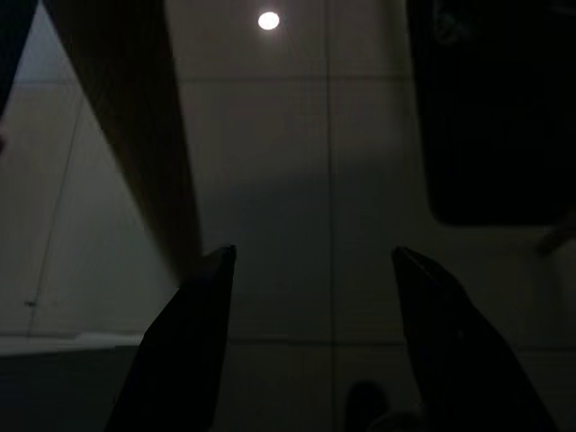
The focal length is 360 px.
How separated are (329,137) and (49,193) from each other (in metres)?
0.656

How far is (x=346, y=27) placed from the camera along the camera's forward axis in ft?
3.029

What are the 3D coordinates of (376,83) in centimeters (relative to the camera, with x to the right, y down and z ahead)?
(20.7, -32.4, 87.0)

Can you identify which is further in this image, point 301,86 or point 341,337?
point 301,86

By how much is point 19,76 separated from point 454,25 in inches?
43.39

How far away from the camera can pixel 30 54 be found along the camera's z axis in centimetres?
94.8

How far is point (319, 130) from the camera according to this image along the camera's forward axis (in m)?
0.836

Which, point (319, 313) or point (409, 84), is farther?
point (409, 84)

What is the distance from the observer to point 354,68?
2.901 ft

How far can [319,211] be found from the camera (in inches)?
30.48

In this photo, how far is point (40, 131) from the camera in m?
0.874

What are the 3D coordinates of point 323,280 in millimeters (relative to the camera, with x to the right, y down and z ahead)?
(65, 126, 723)

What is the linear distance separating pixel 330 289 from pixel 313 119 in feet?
1.294

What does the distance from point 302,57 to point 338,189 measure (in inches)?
14.36

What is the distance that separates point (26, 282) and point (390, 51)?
3.235 feet

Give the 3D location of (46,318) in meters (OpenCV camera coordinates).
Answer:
(-0.499, 0.206, 0.728)

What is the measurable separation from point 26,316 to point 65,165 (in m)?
0.345

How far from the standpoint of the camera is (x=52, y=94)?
0.907 m

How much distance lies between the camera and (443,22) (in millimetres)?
860

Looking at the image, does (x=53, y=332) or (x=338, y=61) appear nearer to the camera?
(x=53, y=332)

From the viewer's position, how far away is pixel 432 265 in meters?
0.096
